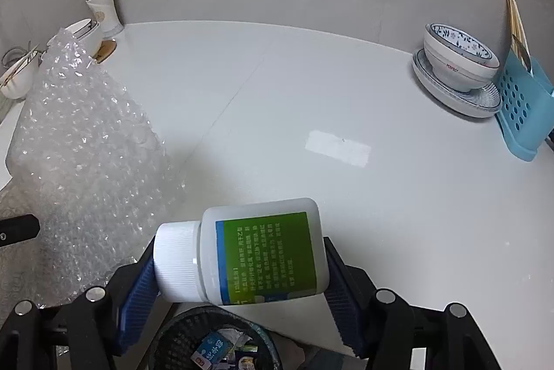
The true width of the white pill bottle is 4 centimeters.
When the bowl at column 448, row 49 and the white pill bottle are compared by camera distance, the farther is the bowl.
